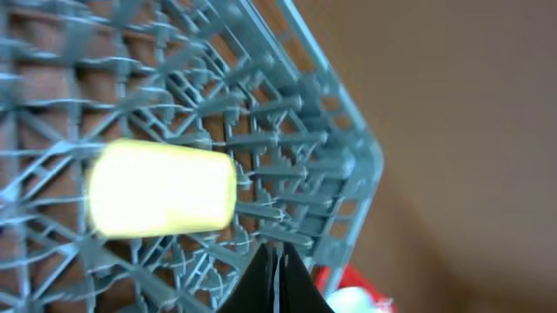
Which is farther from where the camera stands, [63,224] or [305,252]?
[305,252]

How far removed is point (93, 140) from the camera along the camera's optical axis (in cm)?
24.0

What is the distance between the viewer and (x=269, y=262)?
0.08 m

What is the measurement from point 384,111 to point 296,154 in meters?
0.20

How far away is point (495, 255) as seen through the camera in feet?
2.20

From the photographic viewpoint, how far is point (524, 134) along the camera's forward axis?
1.304 ft

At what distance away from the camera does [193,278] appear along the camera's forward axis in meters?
0.29

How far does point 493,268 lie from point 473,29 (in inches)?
26.33

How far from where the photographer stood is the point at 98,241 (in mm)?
236

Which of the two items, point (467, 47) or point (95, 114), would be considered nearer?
point (95, 114)

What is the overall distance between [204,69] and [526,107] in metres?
0.41

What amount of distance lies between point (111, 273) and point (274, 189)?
0.660ft

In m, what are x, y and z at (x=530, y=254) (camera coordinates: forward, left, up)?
(0.601, -0.540, -0.208)

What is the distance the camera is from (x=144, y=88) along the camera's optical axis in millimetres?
269

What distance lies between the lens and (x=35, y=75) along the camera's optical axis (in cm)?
21.5

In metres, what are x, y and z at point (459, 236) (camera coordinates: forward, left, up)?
(0.690, -0.444, -0.196)

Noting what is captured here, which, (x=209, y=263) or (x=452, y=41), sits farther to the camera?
(x=452, y=41)
